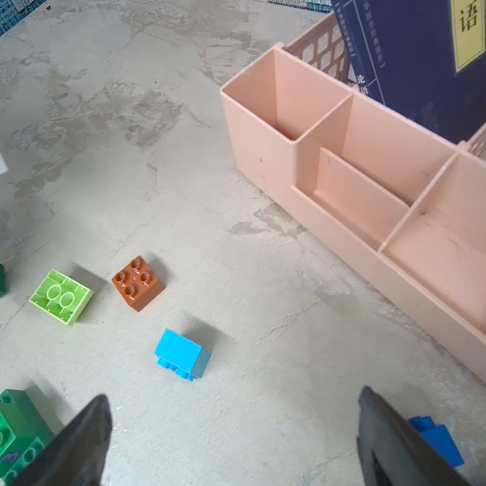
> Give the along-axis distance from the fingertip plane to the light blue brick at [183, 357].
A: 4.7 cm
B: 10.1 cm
B: 10.1 cm
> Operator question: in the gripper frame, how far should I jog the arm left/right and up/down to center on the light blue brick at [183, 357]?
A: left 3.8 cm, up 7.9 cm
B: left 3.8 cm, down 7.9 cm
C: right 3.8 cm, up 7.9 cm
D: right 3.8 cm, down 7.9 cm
B: left 3.8 cm, down 7.9 cm
